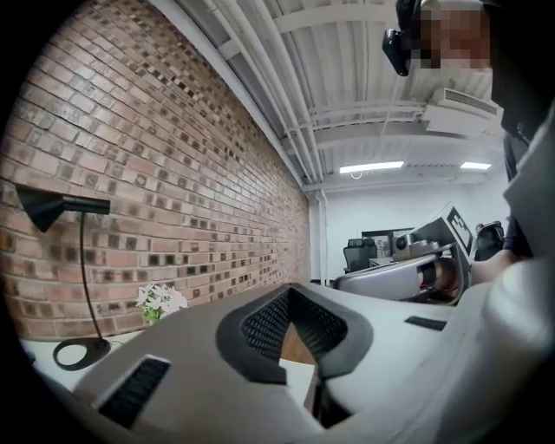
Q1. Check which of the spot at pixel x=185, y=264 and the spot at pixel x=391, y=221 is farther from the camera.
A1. The spot at pixel x=391, y=221

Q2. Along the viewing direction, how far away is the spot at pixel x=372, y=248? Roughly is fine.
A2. About 8 ft

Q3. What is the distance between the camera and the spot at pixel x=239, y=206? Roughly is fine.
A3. About 3 ft

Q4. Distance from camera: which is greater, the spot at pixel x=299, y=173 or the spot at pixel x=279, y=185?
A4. The spot at pixel x=299, y=173

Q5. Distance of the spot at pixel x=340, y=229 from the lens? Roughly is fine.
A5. About 10 ft

